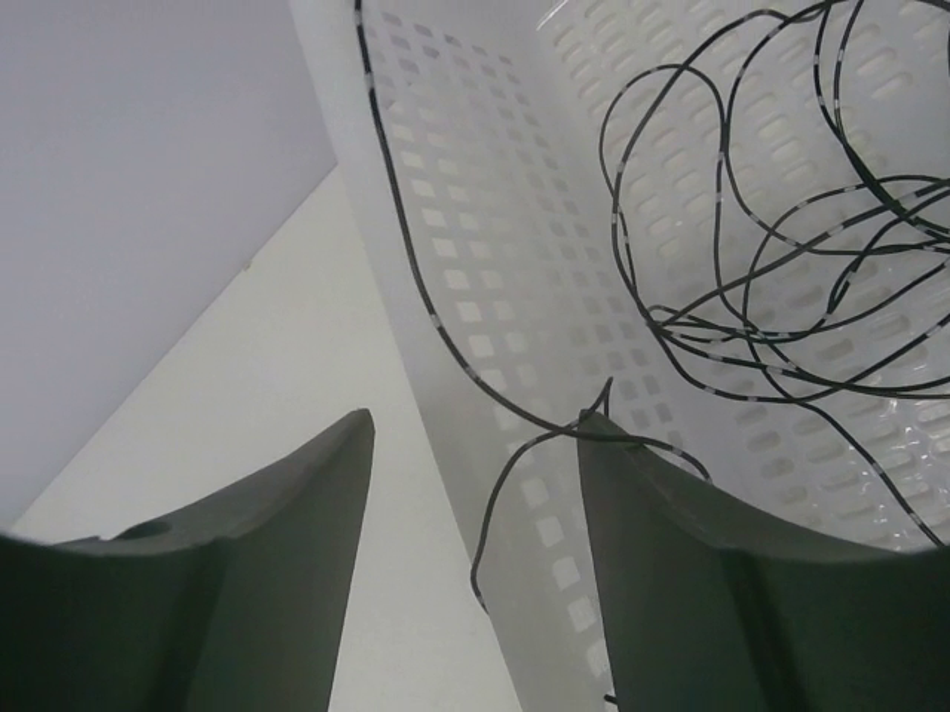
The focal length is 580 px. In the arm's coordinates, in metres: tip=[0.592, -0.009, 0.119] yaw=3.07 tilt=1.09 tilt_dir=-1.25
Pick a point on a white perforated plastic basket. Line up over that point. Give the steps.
White perforated plastic basket: pixel (496, 88)
Going straight down, the gripper lands at: (486, 431)
Error right in the image ~ -0.033 m
Error up in the image ~ 0.133 m
Image right, in the arm's axes = (cos(yaw), sin(yaw)) = (cos(3.07), sin(3.07)) = (-0.997, 0.072)
Image up, in the arm's axes = (-sin(yaw), cos(yaw)) = (-0.072, -0.997)
Move = error right * image right + error up * image up = -0.033 * (-0.997, 0.072) + 0.133 * (-0.072, -0.997) = (0.023, -0.135) m
Target = tip + move = (0.592, -0.009) + (0.023, -0.135) = (0.615, -0.144) m
Length of the move = sqrt(0.023**2 + (-0.135)**2) = 0.137 m
Already lined up (within 0.02 m)? 0.137 >= 0.02, so no
